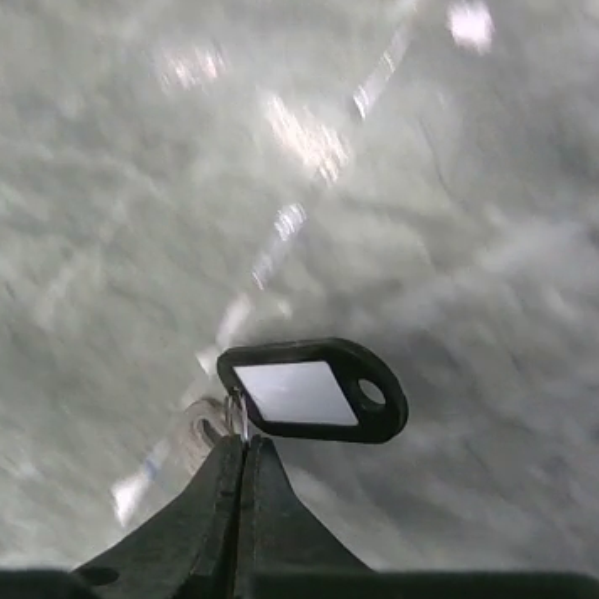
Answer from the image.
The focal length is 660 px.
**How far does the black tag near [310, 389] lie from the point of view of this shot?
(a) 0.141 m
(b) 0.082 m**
(a)

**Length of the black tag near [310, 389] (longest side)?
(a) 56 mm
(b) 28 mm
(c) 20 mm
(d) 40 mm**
(d)

